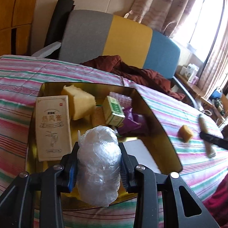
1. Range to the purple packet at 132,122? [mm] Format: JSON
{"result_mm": 257}
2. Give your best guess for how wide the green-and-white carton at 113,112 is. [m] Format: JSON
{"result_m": 0.043}
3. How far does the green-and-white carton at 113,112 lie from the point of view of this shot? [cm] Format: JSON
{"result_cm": 23.8}
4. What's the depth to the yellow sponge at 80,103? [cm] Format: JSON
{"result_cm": 24.0}
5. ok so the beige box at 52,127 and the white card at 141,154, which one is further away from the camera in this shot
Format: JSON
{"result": "white card"}
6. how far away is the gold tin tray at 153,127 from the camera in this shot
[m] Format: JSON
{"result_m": 0.273}
